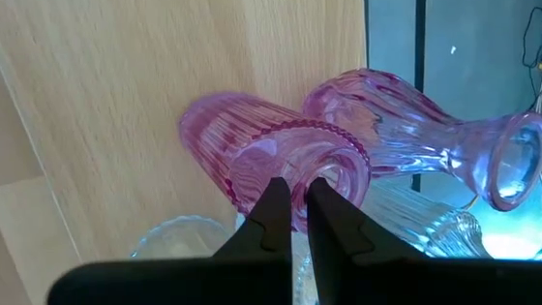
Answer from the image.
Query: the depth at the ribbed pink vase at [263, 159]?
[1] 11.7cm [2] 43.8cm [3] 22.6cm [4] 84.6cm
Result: 1
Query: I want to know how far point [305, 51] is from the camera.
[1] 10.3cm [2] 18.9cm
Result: 2
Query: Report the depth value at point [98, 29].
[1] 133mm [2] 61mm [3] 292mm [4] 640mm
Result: 1
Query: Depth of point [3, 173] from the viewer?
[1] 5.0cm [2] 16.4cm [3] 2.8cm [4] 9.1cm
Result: 2
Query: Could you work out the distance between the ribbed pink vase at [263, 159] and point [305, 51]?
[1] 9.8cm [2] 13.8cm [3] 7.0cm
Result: 1
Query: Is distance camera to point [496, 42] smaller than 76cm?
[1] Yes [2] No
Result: 2
